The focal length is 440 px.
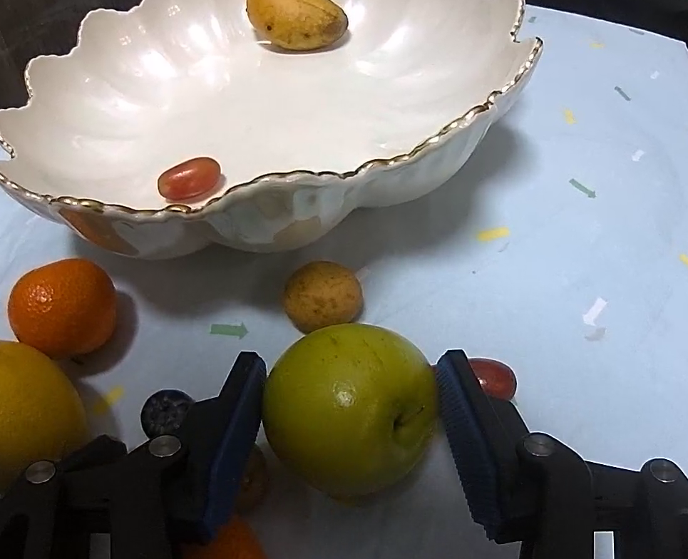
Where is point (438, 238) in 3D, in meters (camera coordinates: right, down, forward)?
(0.039, -0.017, 0.179)

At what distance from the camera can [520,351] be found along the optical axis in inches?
5.73

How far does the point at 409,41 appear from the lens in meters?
0.247

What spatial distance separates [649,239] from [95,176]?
272mm

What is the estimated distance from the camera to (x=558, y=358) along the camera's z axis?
14.1 cm

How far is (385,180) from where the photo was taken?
0.130m

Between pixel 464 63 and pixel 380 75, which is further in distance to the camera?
pixel 380 75

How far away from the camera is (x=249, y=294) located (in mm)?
172

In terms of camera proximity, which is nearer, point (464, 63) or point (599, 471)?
point (599, 471)

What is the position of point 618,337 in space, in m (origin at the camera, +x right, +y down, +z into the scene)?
(0.102, 0.024, 0.141)

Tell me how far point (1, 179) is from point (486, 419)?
17.7 centimetres

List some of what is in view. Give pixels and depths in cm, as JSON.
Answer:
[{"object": "green apple", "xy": [348, 408], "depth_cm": 9.7}]

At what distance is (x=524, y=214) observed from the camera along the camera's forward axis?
0.594ft

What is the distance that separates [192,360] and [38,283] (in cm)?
6.7

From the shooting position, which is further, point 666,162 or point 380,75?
point 380,75

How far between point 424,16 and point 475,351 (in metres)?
0.211

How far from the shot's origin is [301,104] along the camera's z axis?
0.234m

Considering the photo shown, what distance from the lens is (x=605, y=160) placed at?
195 millimetres
